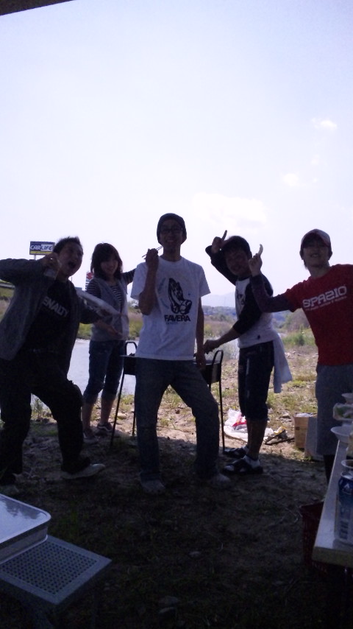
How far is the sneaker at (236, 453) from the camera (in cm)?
357.0
